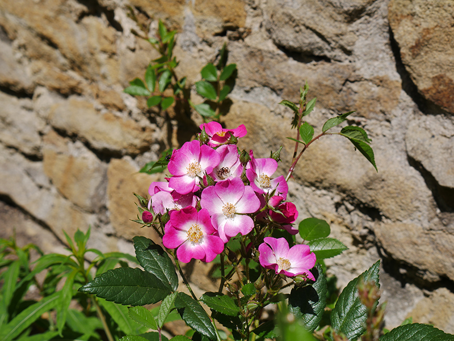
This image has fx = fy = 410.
**Question:** Judging by the image, how wide do you think the rose cluster at pixel <226, 201> is? Use centimetres. A rough figure will do. Digits only.
**Answer:** 10

**Question:** How much is the width of the green leaf at pixel <127, 287>? Use centimetres. A rough figure will do. Digits only.
**Answer:** 3

**Question:** The green leaf at pixel <127, 287> is bigger or the rose cluster at pixel <226, 201> is bigger?
**Answer:** rose cluster

**Question:** Please tell me the depth of the green leaf at pixel <127, 287> as seen from the camera. Use centimetres. A rough figure will do. Digits only.
**Answer:** 31

